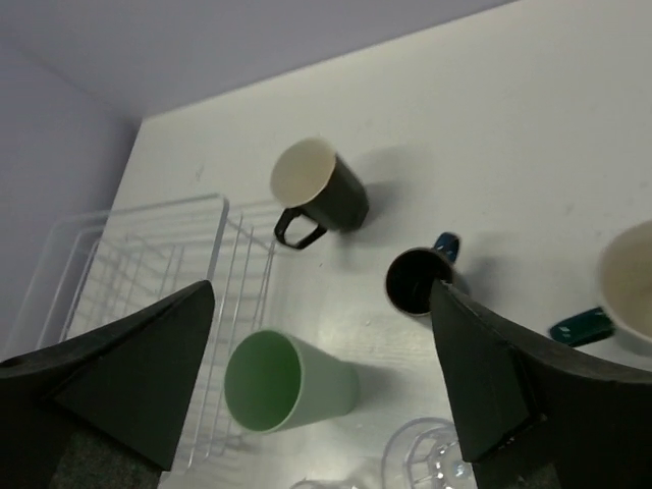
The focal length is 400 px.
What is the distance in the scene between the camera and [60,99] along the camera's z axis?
2.580ft

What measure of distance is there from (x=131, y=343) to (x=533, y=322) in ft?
1.183

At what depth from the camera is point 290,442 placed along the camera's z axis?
1.448 feet

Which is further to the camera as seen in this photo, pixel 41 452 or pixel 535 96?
pixel 535 96

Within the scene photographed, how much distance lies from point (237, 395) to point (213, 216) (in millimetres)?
357

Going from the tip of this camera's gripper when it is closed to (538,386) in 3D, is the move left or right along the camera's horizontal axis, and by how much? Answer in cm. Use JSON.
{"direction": "right", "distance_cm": 4.2}

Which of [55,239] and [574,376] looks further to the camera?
[55,239]

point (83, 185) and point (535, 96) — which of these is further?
point (83, 185)

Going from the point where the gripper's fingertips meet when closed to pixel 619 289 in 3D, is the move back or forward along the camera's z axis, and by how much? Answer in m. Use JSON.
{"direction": "forward", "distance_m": 0.117}

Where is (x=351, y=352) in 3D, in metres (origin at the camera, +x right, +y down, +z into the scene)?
(0.020, 0.123, 0.444)

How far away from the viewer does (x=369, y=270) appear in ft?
1.543

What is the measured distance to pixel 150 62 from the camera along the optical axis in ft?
2.337

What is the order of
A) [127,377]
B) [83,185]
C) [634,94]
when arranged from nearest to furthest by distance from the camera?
[127,377], [634,94], [83,185]

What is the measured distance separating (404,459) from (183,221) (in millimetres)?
505

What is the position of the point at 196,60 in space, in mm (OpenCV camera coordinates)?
(-241, -317, 692)

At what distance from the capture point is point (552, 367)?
0.071 m

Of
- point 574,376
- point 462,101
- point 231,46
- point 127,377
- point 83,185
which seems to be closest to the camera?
point 574,376

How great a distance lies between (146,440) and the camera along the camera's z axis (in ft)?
0.323

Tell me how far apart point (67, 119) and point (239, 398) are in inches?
29.09

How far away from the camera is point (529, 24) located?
0.483 meters

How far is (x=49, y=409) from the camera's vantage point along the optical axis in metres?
0.066

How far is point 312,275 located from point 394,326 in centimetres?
13.1

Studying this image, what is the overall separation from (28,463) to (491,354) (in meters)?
0.090

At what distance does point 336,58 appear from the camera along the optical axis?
2.092 ft

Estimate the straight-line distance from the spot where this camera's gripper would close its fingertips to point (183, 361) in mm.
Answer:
52

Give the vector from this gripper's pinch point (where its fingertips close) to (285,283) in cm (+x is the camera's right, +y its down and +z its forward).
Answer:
(-5.8, 3.6, 37.5)

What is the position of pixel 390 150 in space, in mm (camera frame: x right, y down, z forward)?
(73, -119, 518)
